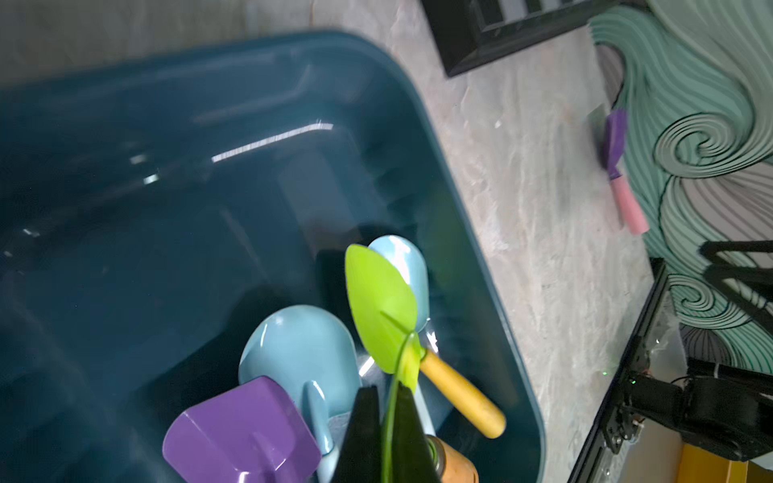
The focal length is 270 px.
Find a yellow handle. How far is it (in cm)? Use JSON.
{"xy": [465, 396], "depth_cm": 23.0}
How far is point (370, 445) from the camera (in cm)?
6.8
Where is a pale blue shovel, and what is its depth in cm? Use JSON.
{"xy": [299, 349], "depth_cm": 18.6}
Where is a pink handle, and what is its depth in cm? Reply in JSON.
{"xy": [634, 217], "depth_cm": 46.4}
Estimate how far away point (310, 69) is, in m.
0.149
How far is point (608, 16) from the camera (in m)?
0.473
